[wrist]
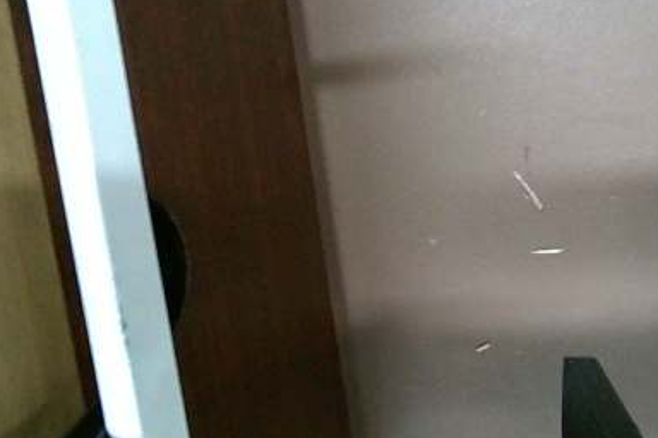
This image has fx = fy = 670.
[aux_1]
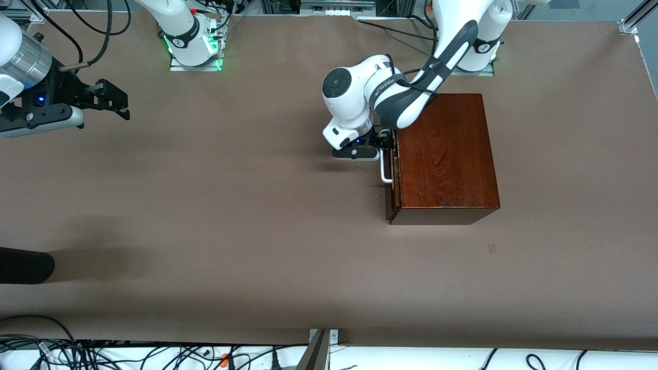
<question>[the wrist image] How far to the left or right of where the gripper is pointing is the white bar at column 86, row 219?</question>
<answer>Left by 4.6 cm.</answer>
